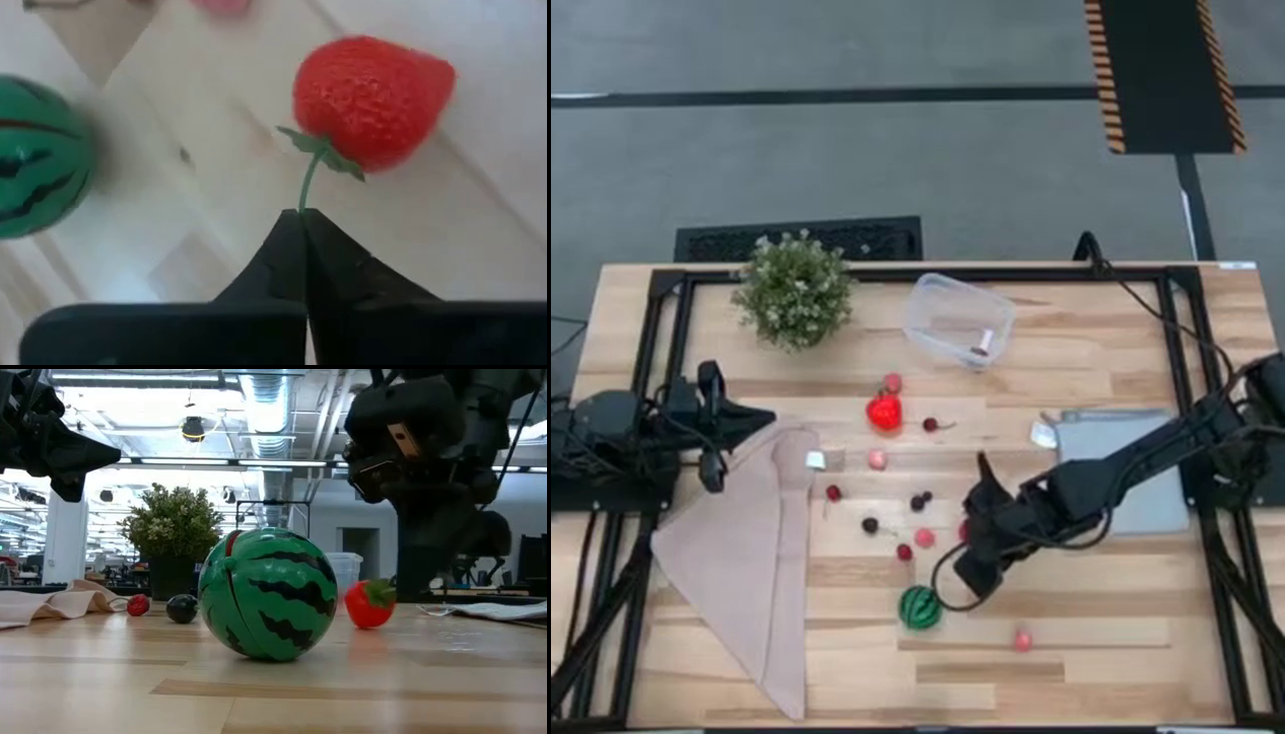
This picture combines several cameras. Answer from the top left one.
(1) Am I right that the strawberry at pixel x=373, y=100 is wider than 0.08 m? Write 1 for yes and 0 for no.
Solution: 0
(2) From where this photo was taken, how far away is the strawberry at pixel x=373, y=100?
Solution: 0.090 m from the camera.
